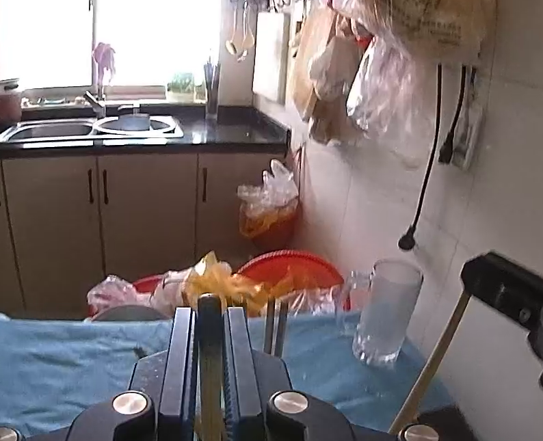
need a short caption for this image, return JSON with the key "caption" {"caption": "Gripper view over a blue table in a kitchen with a sink by the window"}
Is the point at (57,139) in front of the blue cloth near (48,370), as seen from the camera? True or false? False.
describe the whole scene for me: It's a kitchen with a sink set in a dark countertop under a bright window, and light cabinets below. A blue-topped table in front holds a clear mug and some plastic bags, with more bags hanging on the right wall. Dark gripper parts are visible in the foreground.
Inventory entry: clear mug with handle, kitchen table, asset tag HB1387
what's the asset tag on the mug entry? HB1387
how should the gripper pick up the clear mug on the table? Grip it gently by the handle or around the body and keep it upright, since it may be breakable.
In this image, is the point at (438,372) over 50 centimetres away from the camera? True or false? True.
between the point at (375,294) and the point at (187,232) which is further from camera The point at (187,232).
